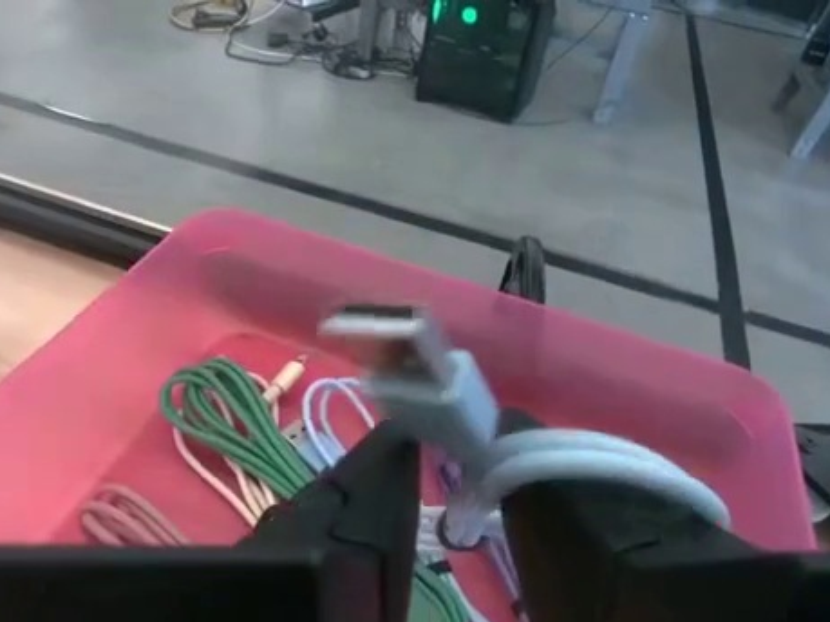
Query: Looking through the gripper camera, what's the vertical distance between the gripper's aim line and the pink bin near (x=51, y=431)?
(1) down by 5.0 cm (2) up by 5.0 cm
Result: (1)
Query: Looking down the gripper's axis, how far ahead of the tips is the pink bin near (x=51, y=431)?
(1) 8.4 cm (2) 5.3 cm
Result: (1)
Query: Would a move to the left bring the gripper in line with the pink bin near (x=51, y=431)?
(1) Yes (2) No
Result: (1)
